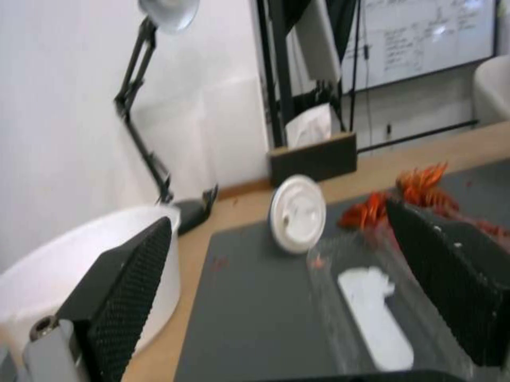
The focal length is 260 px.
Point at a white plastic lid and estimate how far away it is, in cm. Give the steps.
Location: (298, 205)
Edge pixels: (270, 208), (325, 220)
Span in the image = sqrt((325 - 270)^2 + (220 - 208)^2) = 56 px
True span ≈ 9.1 cm
Distance from the camera = focal length * true span / span in the image = 260 * 9.1 / 56 = 42.2 cm
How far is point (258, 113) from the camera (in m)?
0.71
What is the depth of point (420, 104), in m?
2.81
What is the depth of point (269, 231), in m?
0.51
